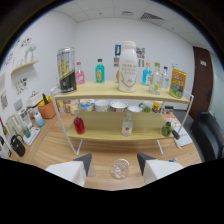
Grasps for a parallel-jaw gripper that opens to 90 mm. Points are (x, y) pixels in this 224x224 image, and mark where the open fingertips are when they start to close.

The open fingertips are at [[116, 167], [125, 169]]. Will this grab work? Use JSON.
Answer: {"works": false, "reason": "too_narrow"}

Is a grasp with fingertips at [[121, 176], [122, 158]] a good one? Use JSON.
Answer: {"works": false, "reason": "blocked"}

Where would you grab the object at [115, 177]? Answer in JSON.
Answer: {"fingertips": [[109, 167], [131, 171]]}

